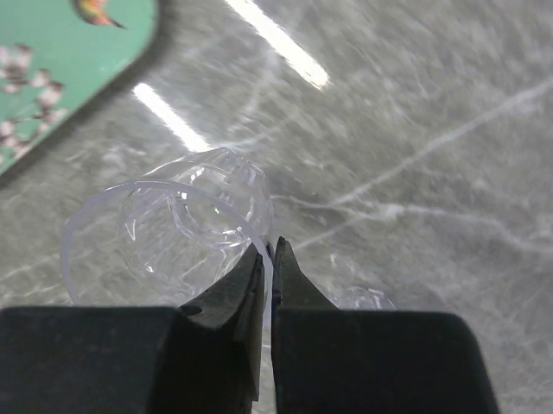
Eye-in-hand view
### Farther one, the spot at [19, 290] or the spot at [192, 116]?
the spot at [19, 290]

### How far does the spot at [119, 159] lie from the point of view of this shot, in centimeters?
about 31.4 cm

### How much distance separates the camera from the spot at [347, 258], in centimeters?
about 28.7 cm

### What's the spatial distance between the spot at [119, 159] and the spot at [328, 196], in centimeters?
about 19.5 cm

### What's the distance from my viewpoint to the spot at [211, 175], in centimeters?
about 29.3 cm

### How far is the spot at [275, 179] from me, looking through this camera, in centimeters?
about 28.6 cm

